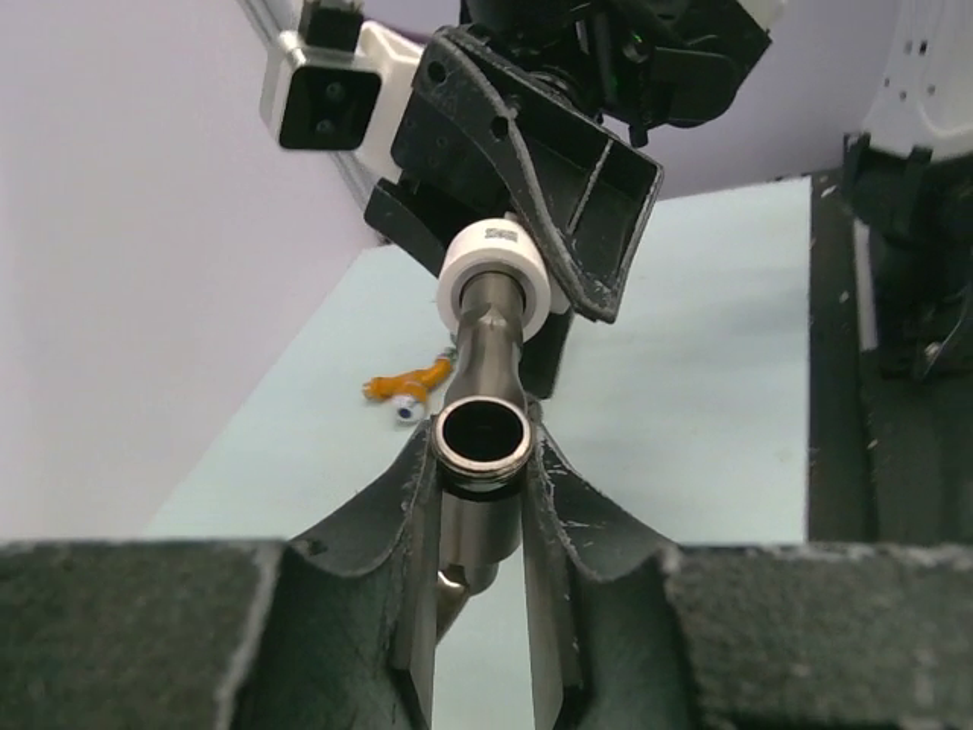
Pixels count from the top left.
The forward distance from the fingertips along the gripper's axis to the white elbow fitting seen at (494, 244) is 71mm.
